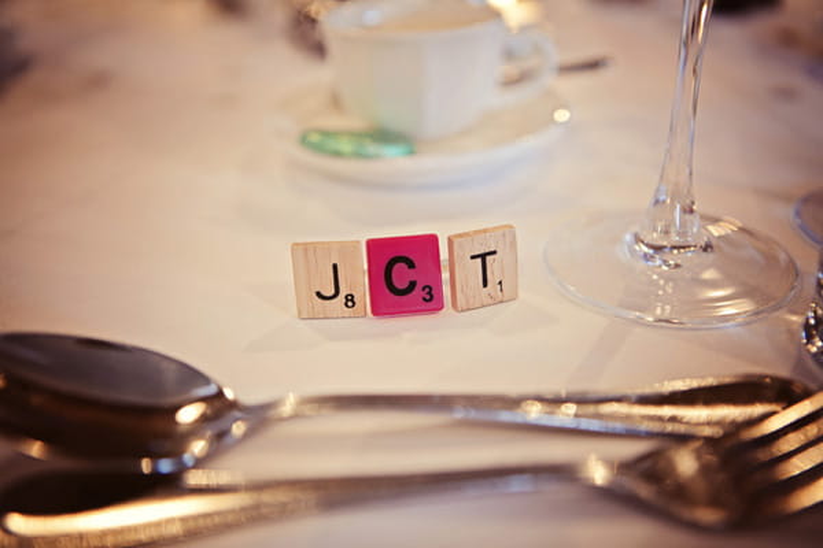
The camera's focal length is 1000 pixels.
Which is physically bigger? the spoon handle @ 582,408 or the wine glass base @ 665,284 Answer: the spoon handle
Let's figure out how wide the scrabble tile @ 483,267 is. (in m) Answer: 0.018 meters
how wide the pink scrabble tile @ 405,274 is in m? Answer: 0.018 meters
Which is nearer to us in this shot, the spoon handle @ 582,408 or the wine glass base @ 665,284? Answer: the spoon handle
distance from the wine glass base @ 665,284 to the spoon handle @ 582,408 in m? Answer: 0.059 meters
